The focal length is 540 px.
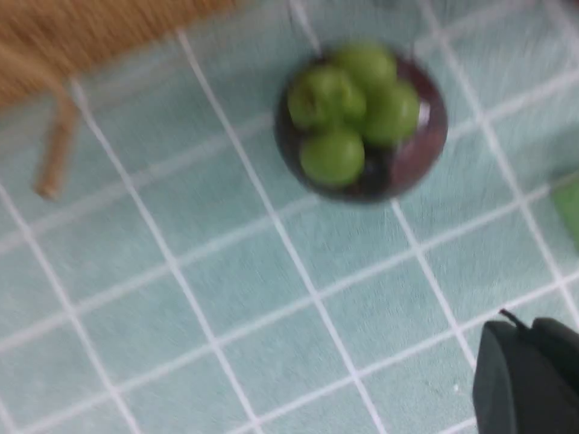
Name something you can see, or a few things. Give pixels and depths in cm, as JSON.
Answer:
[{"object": "mangosteen", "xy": [360, 121], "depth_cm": 19.1}]

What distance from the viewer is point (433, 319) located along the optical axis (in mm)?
242

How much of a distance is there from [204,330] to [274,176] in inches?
2.98

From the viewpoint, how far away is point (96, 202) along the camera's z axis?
9.67 inches

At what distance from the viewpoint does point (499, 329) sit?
10.6 cm

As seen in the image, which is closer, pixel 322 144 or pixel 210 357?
pixel 322 144

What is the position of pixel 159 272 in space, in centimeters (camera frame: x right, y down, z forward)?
(-5.8, 2.5, 24.5)

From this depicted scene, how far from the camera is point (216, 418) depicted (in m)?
0.244

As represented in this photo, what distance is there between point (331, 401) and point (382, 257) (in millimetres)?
68

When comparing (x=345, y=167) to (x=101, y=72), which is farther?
(x=101, y=72)

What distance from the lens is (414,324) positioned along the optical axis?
0.793ft

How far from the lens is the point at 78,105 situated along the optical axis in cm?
24.6

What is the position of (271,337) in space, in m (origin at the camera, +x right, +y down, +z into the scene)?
(-0.008, 0.054, 0.243)

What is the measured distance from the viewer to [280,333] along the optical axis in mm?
243

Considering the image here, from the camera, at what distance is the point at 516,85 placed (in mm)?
241

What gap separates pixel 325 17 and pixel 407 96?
0.078 meters
